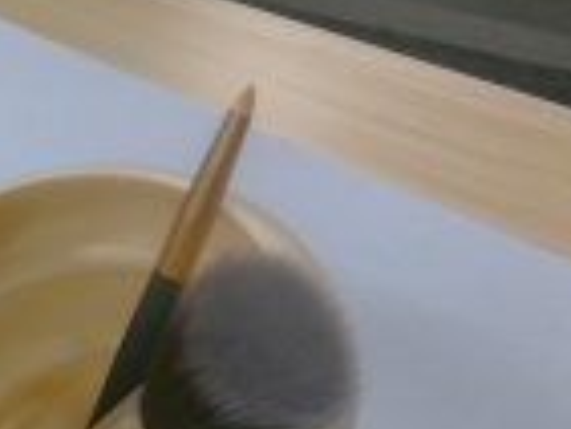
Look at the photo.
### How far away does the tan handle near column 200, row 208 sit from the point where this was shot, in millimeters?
Around 170 mm.

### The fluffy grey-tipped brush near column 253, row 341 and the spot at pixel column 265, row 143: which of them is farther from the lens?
the spot at pixel column 265, row 143

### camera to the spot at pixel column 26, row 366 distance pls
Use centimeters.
20.2 cm, roughly.

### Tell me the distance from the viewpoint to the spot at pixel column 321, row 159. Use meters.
It's 0.337 m away.

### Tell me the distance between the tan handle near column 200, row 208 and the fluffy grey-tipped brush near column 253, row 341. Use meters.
Roughly 0.062 m.

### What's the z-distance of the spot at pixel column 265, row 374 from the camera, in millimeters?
Looks like 110 mm.

